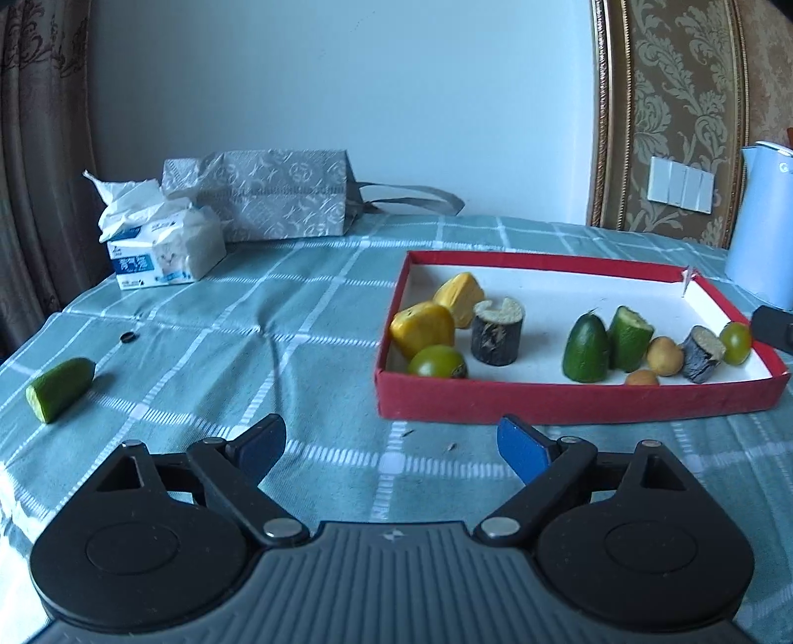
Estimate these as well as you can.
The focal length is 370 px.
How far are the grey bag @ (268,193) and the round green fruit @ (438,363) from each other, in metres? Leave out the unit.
0.39
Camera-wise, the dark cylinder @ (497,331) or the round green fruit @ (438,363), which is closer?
round green fruit
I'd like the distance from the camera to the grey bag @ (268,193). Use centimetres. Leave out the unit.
46
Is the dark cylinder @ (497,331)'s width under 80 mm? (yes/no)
Yes
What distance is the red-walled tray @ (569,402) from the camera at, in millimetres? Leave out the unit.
179
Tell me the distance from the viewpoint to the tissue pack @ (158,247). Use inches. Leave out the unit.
14
